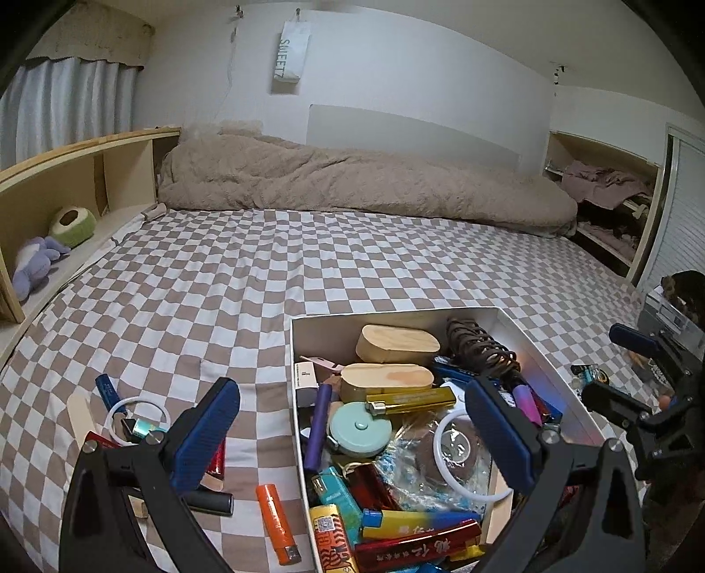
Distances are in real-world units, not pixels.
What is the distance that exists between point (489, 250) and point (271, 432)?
32.47 inches

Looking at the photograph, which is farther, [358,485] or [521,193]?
[521,193]

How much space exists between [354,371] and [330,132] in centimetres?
113.8

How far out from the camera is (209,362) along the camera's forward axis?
328mm

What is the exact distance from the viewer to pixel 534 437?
6.2cm

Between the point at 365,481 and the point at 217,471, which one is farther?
the point at 217,471

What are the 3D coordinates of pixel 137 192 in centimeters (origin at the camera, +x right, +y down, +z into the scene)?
(-77.8, -40.3, 70.6)

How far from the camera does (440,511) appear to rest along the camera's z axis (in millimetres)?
136

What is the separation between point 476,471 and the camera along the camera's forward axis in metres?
0.16

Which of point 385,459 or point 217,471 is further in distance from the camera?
point 217,471

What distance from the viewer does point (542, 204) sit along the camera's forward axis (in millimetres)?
982

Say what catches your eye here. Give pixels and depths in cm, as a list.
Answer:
- white box (541,365): 24.1 cm
- orange lighter (278,522): 17.4 cm

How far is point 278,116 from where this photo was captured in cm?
94.8

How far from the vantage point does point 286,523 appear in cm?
17.6

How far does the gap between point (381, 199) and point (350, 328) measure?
2.503 ft

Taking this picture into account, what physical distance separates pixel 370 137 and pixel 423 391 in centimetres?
117.7

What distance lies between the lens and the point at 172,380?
288 mm

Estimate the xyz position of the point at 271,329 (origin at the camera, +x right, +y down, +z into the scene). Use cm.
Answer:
(-12.2, 4.2, 40.9)
